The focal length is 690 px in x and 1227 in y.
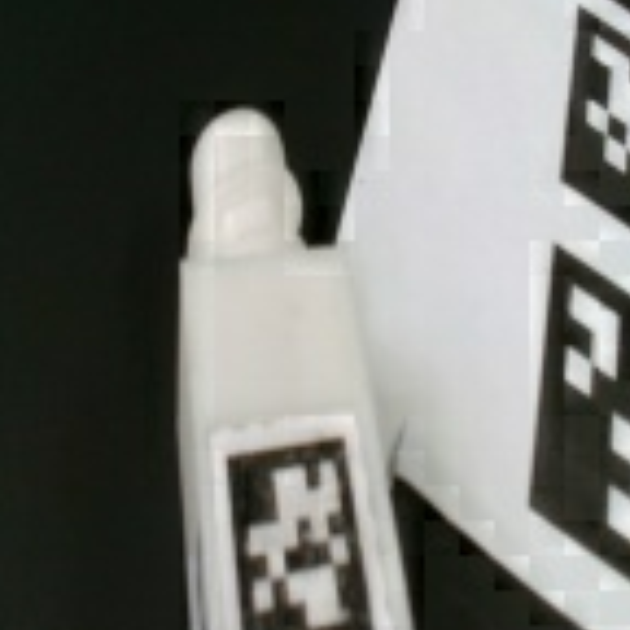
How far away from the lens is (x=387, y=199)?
0.174 meters

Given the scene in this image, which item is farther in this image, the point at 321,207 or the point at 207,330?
the point at 321,207

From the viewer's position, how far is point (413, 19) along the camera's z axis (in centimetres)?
20.1

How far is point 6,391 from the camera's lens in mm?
137

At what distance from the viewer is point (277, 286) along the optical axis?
11.9 cm

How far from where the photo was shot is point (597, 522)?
151 millimetres

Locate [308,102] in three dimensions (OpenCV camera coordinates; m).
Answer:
(-0.002, -0.031, 0.181)

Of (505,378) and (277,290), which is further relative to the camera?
(505,378)

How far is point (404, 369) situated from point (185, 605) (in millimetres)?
57

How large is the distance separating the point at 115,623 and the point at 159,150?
0.067 metres

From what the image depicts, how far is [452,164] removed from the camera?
18.3cm

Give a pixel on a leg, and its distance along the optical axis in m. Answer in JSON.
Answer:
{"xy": [290, 514], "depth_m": 0.105}

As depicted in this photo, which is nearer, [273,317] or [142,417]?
[273,317]

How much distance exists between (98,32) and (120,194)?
0.102ft

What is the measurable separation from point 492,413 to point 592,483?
0.024 metres

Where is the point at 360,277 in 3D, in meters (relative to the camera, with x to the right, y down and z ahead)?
(0.011, -0.005, 0.163)

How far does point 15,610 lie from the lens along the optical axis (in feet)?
0.401

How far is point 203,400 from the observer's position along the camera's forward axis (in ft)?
0.358
